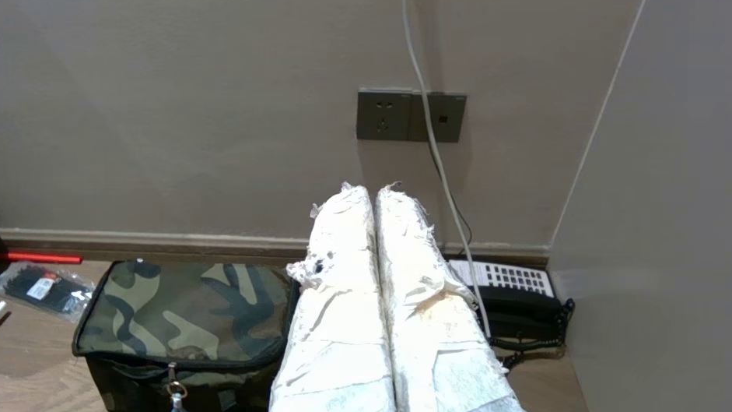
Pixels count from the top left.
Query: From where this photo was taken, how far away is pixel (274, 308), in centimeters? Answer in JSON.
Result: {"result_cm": 77.6}
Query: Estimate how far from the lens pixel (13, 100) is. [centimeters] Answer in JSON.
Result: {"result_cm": 82.5}
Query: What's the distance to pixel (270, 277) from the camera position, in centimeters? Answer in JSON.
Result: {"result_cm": 81.6}
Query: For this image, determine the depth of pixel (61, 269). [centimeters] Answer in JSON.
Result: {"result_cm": 102.5}
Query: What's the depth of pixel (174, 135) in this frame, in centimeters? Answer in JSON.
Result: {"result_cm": 87.9}
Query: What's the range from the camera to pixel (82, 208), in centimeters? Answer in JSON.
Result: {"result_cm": 98.3}
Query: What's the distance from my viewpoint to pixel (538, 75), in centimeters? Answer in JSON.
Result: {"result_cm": 82.6}
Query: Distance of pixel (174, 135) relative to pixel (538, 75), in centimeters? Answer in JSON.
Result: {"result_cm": 61.9}
